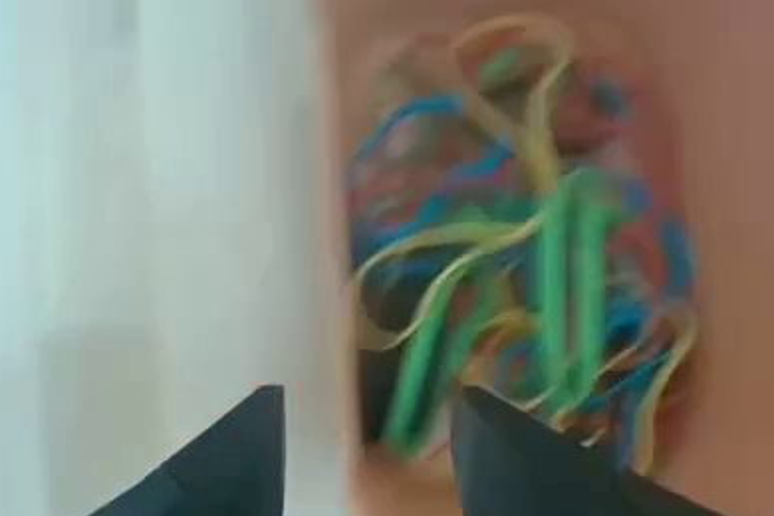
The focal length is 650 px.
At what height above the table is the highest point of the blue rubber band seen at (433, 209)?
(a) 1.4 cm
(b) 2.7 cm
b
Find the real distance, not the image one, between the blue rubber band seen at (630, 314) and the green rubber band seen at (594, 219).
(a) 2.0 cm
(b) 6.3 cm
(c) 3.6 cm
c
